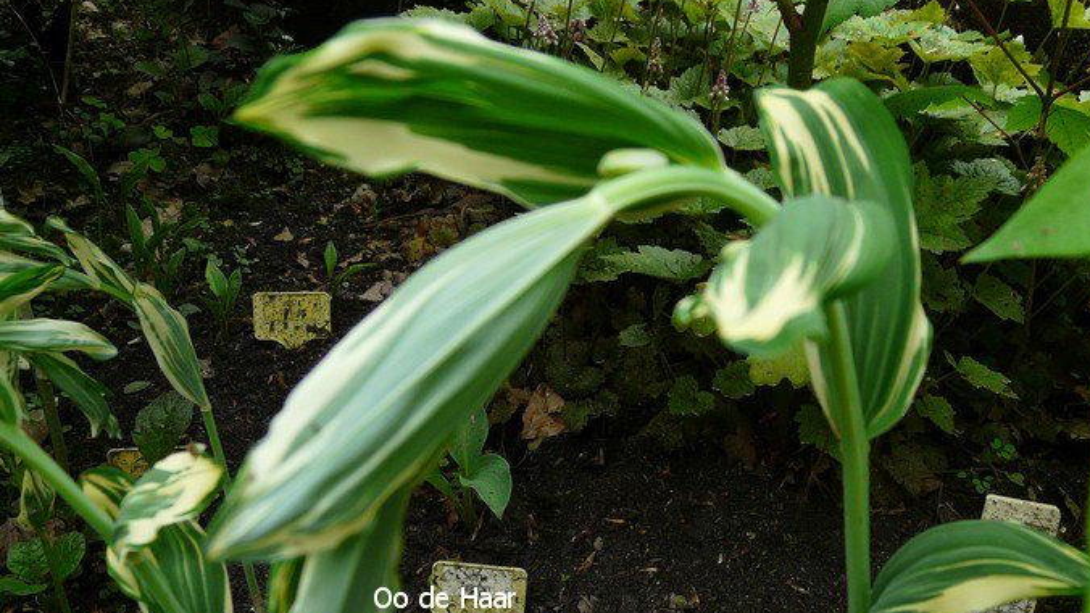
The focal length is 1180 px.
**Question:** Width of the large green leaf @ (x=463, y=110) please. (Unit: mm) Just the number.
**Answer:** 45

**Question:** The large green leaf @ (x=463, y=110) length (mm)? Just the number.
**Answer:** 139

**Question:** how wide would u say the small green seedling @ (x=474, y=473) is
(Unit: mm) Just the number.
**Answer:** 55

